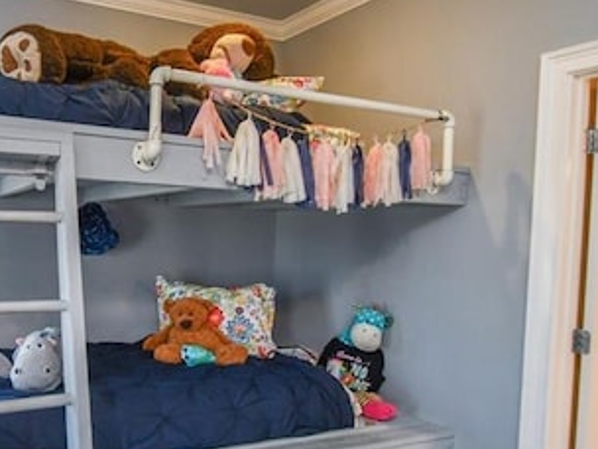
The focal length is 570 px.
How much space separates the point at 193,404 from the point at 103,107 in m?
1.16

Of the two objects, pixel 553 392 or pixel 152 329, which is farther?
pixel 152 329

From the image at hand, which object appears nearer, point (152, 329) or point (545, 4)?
point (545, 4)

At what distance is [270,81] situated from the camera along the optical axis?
2.44 meters

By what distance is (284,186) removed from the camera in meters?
2.05

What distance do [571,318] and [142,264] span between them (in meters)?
2.07

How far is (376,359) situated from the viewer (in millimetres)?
2949

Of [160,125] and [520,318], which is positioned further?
[520,318]

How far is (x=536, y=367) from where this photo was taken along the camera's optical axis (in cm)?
240

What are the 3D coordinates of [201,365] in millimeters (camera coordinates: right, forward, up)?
(-461, 2574, -651)

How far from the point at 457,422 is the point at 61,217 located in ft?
6.45

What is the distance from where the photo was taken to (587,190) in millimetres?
2456

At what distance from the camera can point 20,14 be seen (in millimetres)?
2782

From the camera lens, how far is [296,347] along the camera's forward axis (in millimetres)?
3400

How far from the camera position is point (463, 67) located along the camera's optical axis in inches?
107

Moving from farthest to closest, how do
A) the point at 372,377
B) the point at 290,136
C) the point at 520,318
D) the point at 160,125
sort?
the point at 372,377 → the point at 520,318 → the point at 290,136 → the point at 160,125

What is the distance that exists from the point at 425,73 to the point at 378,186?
0.87m

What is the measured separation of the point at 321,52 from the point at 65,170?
2244 mm

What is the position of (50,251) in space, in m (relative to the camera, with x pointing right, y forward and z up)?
(-1.36, 2.87, -0.15)

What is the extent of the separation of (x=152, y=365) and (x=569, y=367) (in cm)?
167

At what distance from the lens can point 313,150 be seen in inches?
84.4

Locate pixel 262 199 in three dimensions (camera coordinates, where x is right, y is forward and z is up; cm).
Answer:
(-15, 209, 9)

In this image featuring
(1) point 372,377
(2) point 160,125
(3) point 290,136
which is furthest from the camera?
(1) point 372,377
